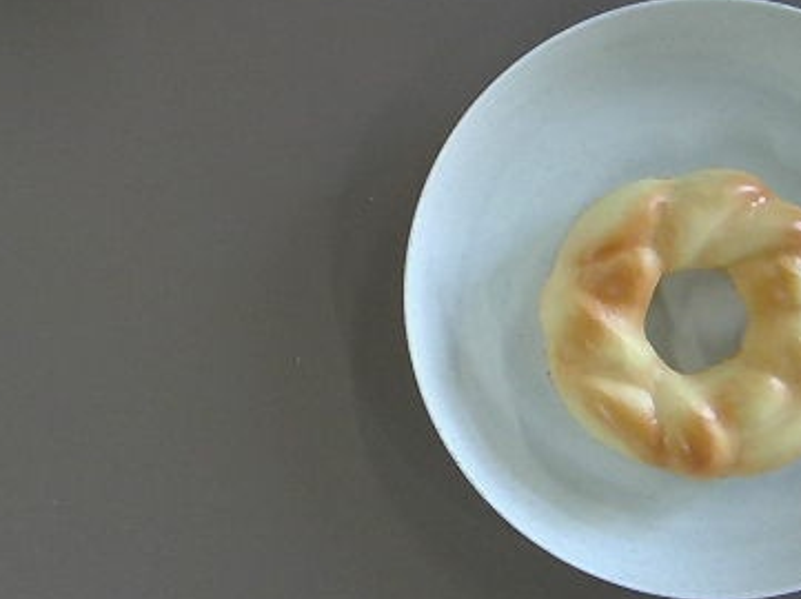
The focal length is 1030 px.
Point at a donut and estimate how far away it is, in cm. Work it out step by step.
Location: (739, 418)
Opposite edges: (621, 448), (782, 201)
Apparent size = √((782 - 621)² + (448 - 201)²) = 295 px
Physical size ≈ 9.8 cm
Distance = focal length · physical size / apparent size = 1030 · 9.8 / 295 = 34.2 cm
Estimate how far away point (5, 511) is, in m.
0.382
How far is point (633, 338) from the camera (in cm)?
34.3
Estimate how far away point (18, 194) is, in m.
0.389
